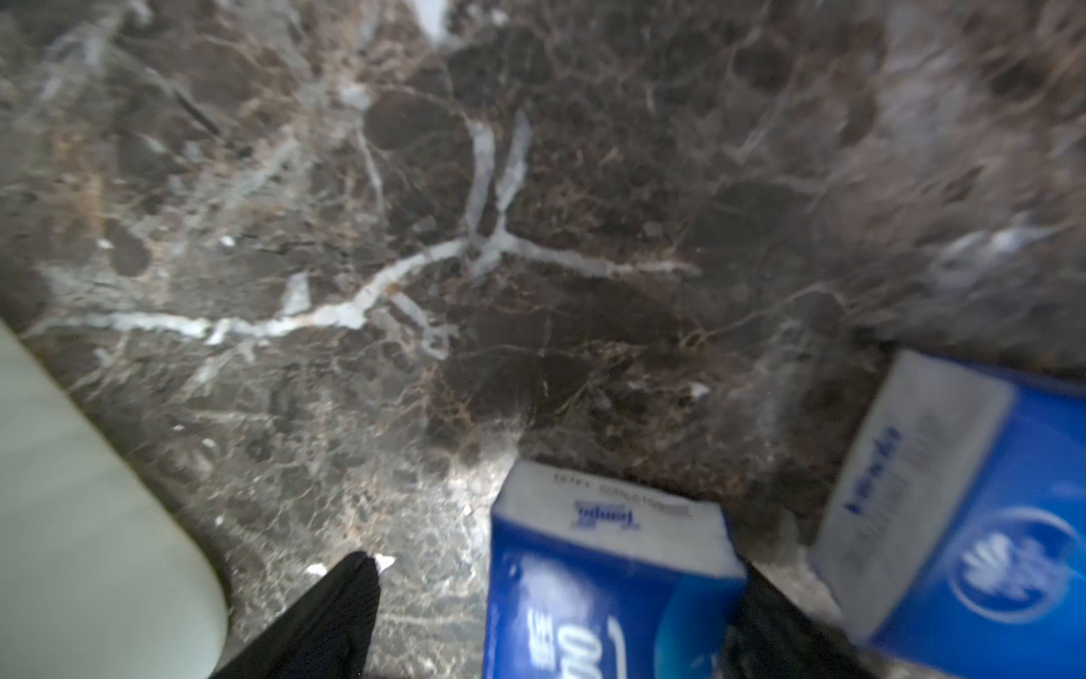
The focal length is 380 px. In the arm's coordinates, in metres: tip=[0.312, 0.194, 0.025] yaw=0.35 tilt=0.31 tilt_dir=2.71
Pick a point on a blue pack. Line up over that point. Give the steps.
Blue pack: at (606, 587)
Where the gripper would land: (539, 566)
Gap right in the picture ≈ 0.016 m
Gap up in the picture ≈ 0.012 m, ignoring height (the point only appears below the landing spot because of the viewpoint)
Picture right, in the arm's axes = (cos(yaw), sin(yaw)) = (cos(0.35), sin(0.35)) = (0.939, 0.343)
Picture up, in the arm's axes = (-sin(yaw), cos(yaw)) = (-0.343, 0.939)
Move = gap right × picture right + gap up × picture up = 0.016 × (0.939, 0.343) + 0.012 × (-0.343, 0.939) = (0.011, 0.017) m
Target = tip + move = (0.312, 0.194) + (0.011, 0.017) = (0.323, 0.211) m
Length of the move = √(0.011² + 0.017²) = 0.02025 m
Already lined up (within 0.02 m)? 0.02025 ≥ 0.02, so no
